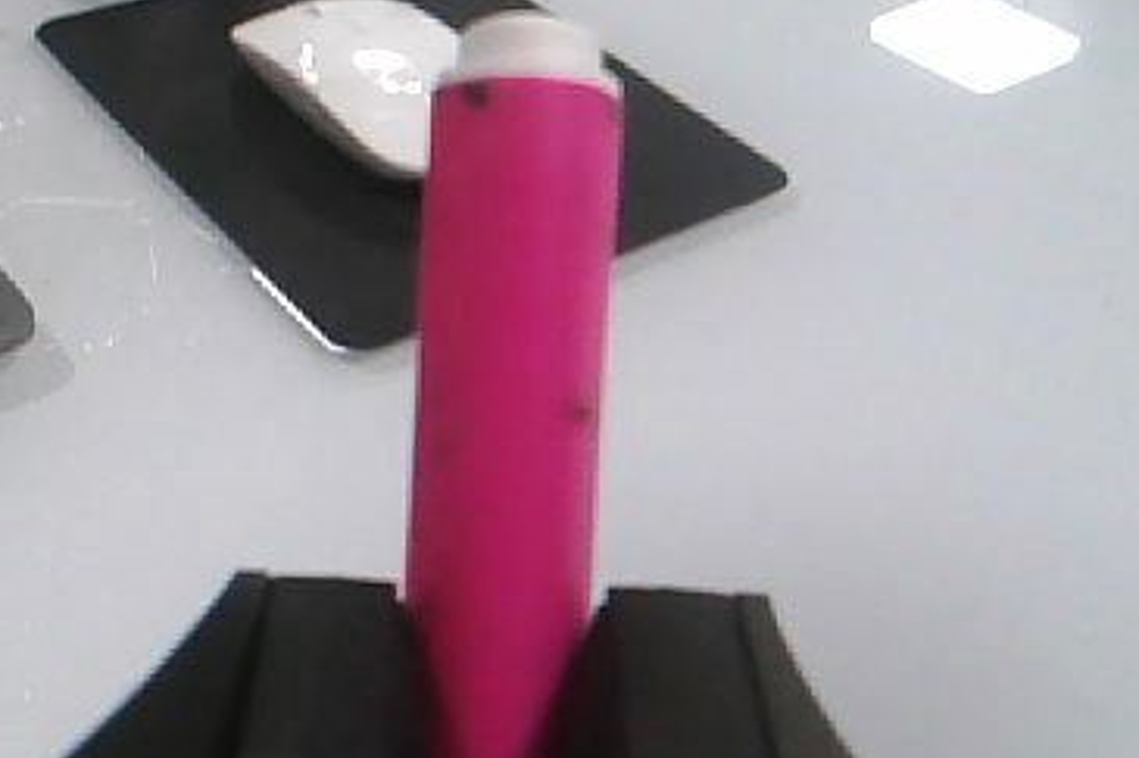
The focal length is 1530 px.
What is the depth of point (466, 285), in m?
0.108
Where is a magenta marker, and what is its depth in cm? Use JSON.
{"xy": [532, 110], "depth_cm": 10.7}
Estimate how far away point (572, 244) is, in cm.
10.9
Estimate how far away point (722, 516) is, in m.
0.360
